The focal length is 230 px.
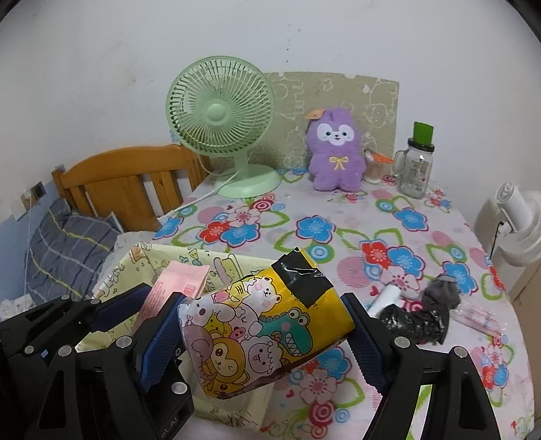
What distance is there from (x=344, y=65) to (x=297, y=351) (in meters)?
0.634

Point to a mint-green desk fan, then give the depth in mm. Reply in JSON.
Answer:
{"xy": [225, 124], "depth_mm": 399}

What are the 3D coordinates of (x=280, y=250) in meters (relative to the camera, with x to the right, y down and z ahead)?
(0.017, 0.051, 0.375)

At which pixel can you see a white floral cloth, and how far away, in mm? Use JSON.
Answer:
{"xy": [338, 220], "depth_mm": 436}

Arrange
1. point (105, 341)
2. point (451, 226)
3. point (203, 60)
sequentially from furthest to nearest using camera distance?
point (451, 226), point (203, 60), point (105, 341)

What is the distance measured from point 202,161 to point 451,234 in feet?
2.285

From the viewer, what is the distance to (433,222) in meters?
0.406

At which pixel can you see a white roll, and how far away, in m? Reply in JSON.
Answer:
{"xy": [388, 297], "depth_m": 0.256}

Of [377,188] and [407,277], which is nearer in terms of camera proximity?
[407,277]

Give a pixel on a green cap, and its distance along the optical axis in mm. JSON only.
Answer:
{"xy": [423, 133], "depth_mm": 412}

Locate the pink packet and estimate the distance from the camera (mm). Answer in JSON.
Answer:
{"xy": [177, 286], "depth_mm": 150}

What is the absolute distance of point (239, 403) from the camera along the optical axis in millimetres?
172

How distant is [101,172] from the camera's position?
73.8cm

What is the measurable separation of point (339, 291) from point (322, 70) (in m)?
0.535

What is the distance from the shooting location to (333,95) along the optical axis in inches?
20.79

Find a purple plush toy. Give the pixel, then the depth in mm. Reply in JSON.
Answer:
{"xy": [334, 154], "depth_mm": 499}

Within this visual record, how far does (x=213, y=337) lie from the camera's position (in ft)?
0.291

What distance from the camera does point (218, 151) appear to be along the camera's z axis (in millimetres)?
454

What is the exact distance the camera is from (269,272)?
10.8 centimetres

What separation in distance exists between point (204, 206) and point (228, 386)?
18.55 inches

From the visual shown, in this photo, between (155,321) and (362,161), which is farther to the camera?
(362,161)

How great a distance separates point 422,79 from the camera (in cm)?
43.1

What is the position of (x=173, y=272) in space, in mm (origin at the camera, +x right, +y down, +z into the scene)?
(-76, 40, 161)
